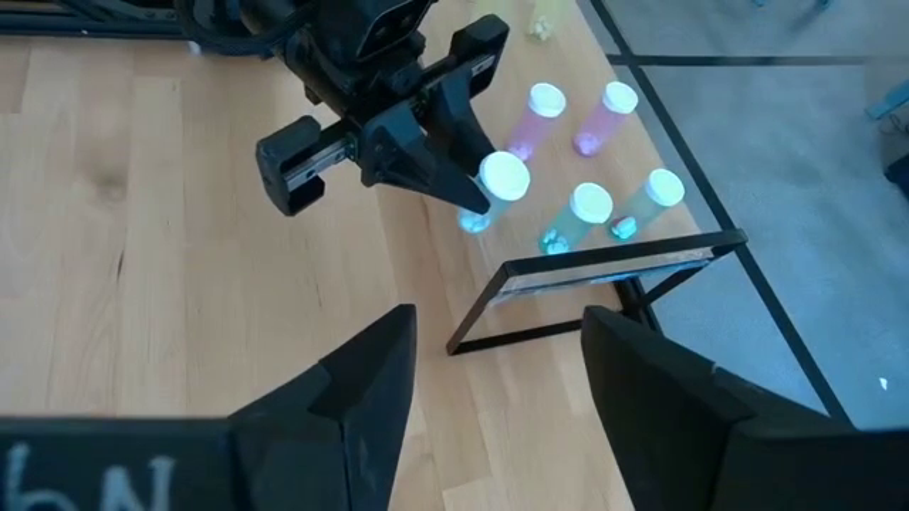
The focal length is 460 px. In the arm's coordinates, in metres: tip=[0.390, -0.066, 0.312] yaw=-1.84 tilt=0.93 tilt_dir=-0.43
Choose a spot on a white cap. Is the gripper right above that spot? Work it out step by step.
White cap: pixel (591, 200)
Where the gripper would land: (384, 473)
Error right in the image ≈ 0.102 m
Error up in the image ≈ 0.139 m
Image right, in the arm's axes = (cos(yaw), sin(yaw)) = (cos(-1.84), sin(-1.84)) = (-0.266, -0.964)
Image up, in the arm's axes = (-sin(yaw), cos(yaw)) = (0.964, -0.266)
Move = error right · image right + error up · image up = 0.102 · (-0.266, -0.964) + 0.139 · (0.964, -0.266) = (0.107, -0.135) m
Target = tip + move = (0.390, -0.066) + (0.107, -0.135) = (0.497, -0.201) m
Length of the move = √(0.107² + (-0.135)²) = 0.172 m
Lined up (within 0.02 m)? 0.172 ≥ 0.02, so no
